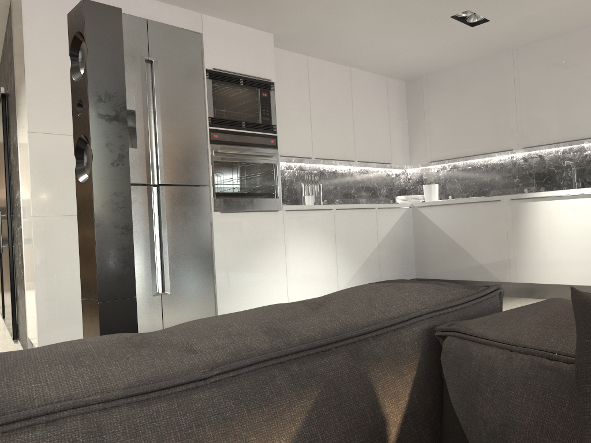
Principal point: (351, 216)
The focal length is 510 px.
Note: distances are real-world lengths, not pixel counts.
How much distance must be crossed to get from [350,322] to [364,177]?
17.8 feet

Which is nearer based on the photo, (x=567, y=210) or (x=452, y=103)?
(x=567, y=210)

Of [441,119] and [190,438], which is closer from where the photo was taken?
[190,438]

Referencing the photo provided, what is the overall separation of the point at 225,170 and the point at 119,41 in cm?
306

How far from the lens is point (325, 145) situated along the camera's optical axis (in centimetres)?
517

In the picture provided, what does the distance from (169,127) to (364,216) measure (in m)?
2.16

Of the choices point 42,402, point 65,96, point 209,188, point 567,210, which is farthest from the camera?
point 567,210

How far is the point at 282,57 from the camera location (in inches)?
190

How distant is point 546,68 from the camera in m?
4.98

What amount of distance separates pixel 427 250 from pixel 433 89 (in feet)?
6.17

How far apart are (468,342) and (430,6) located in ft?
12.8

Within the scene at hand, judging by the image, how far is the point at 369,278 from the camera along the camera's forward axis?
16.9 feet

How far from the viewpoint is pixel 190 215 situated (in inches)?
149

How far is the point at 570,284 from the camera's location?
453 cm

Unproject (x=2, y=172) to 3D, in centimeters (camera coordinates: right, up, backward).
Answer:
(-304, 38, -442)

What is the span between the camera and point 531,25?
4564 mm

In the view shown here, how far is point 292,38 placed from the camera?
457cm

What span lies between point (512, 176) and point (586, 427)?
549 centimetres

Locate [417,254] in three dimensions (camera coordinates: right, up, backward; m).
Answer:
(0.74, -0.43, -5.69)

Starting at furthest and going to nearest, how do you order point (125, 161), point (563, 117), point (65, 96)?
point (563, 117) → point (65, 96) → point (125, 161)

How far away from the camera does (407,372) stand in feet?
2.13

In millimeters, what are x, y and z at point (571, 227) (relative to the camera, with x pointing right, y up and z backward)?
(1953, -99, -4513)

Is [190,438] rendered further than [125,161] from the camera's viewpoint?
No
